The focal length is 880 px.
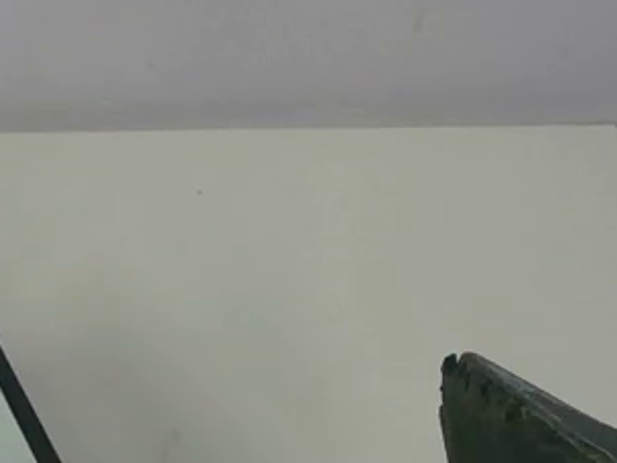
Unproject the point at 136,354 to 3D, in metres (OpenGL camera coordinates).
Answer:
(-0.110, -0.078, -0.547)

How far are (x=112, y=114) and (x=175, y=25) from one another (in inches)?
3.95

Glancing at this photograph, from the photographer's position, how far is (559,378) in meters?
0.546

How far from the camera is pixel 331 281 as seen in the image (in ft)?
1.966

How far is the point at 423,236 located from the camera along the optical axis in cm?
63.6

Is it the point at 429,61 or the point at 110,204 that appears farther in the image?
the point at 429,61

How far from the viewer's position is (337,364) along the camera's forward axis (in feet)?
1.792

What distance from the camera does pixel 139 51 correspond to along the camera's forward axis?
688 millimetres

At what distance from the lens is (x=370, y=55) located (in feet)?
2.302

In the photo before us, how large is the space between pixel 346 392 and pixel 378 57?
0.955 ft

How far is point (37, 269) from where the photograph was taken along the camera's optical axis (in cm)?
59.9

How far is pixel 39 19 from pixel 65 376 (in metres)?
0.292

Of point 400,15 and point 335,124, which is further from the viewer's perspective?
point 335,124

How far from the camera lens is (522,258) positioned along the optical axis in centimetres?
62.0

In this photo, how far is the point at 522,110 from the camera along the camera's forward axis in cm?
74.3

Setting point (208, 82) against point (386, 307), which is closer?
point (386, 307)

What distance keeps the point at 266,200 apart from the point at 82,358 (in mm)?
192

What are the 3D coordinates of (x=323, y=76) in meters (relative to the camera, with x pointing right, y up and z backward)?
(0.009, 0.123, -0.713)

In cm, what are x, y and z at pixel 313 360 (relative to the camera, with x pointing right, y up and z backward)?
(0.1, -8.1, -54.9)

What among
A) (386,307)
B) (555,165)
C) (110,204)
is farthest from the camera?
(555,165)

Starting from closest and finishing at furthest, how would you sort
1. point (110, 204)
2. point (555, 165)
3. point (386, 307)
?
point (386, 307) < point (110, 204) < point (555, 165)

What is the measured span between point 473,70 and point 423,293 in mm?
214

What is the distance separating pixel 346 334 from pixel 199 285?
10.5 centimetres
